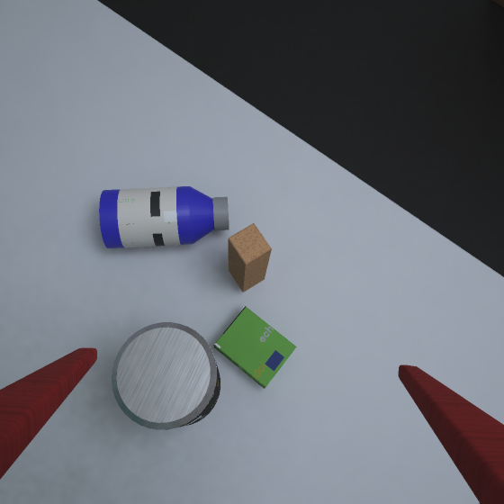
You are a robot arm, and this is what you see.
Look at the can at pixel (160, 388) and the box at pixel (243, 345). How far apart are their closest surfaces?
approx. 0.9 centimeters
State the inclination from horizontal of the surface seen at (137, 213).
approx. 15 degrees
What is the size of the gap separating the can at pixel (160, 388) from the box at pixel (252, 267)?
approx. 6.3 centimeters
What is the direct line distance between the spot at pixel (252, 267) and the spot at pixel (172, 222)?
approx. 8.3 centimeters
